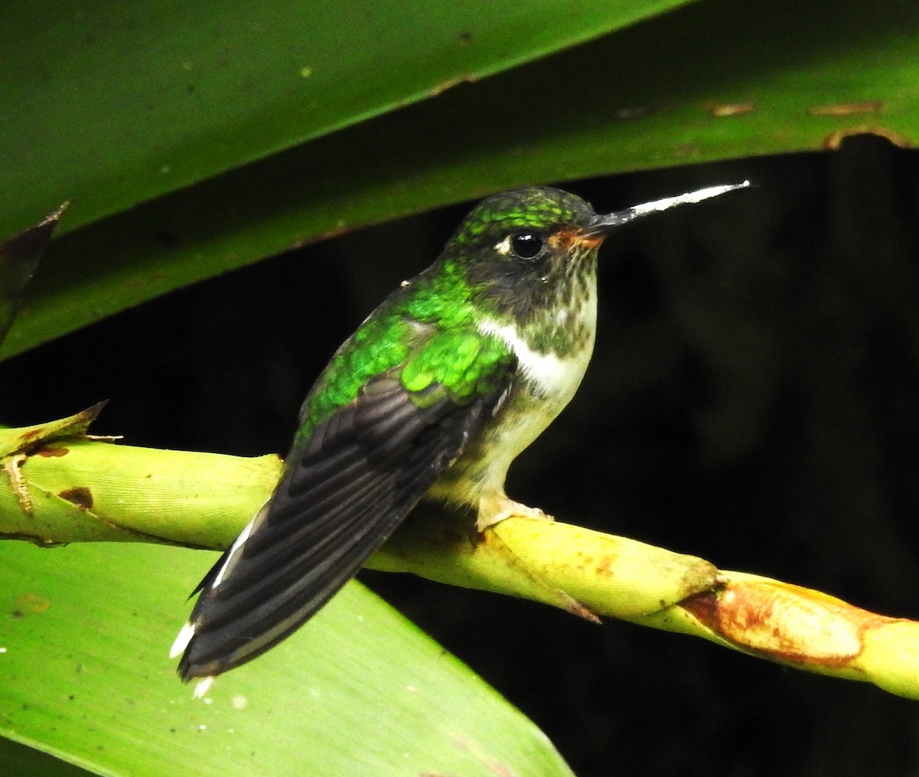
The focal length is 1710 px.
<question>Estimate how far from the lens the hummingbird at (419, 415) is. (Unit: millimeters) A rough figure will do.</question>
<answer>About 183 millimetres</answer>
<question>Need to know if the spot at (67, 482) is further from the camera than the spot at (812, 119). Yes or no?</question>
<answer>No</answer>
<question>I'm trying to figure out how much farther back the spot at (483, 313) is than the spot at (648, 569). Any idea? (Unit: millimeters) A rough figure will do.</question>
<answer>About 54 millimetres</answer>
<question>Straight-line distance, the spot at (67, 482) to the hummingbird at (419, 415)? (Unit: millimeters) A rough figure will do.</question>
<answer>About 41 millimetres</answer>
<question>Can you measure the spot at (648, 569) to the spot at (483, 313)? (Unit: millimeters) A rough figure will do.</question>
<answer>About 60 millimetres</answer>
